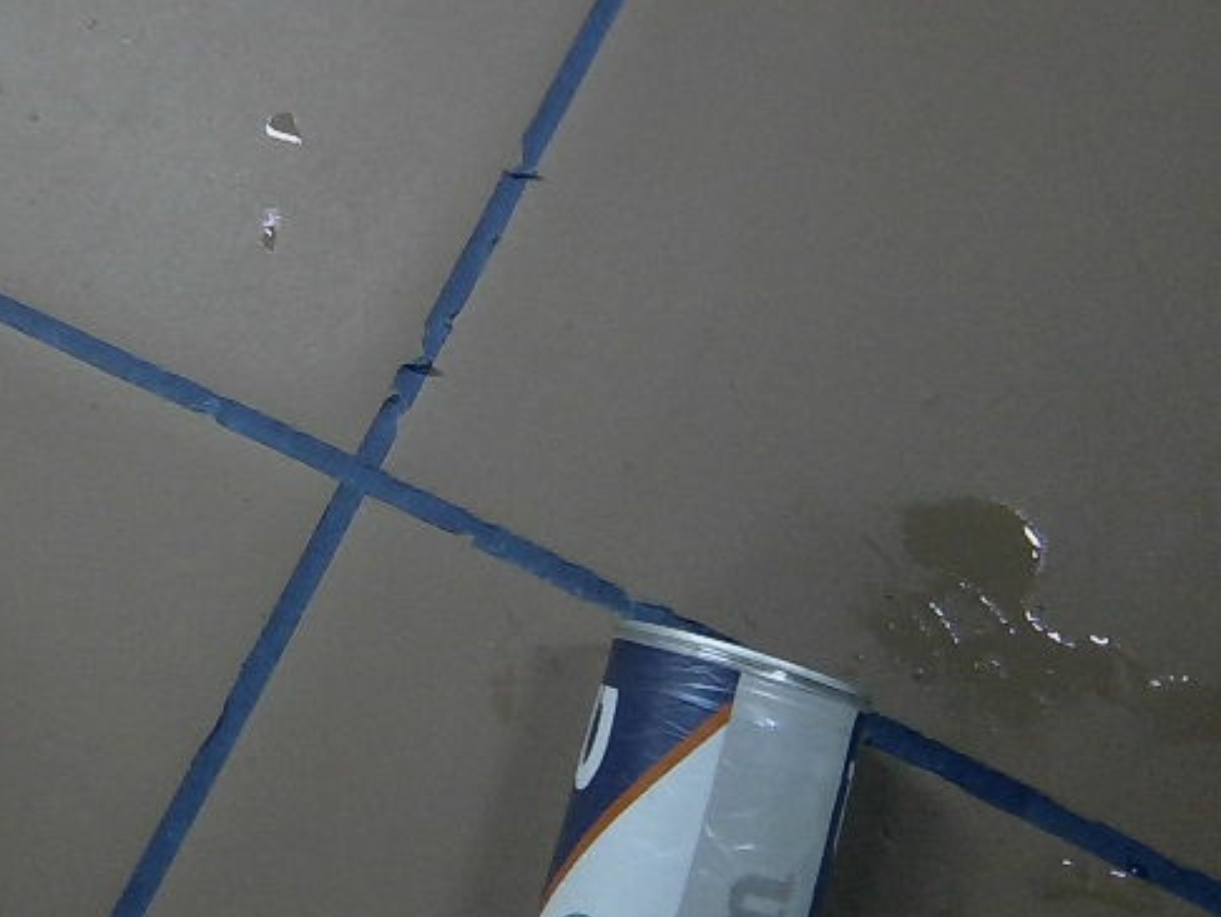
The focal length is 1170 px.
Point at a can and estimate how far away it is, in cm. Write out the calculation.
Location: (717, 754)
Endpoints: (565, 814), (821, 880)
Apparent span = √((821 − 565)² + (880 − 814)²) = 264 px
Real span ≈ 6.9 cm
Distance = focal length × real span / apparent span = 1170 × 6.9 / 264 = 30.6 cm
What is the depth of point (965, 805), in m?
0.36
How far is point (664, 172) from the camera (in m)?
0.43
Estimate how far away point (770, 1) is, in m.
0.44
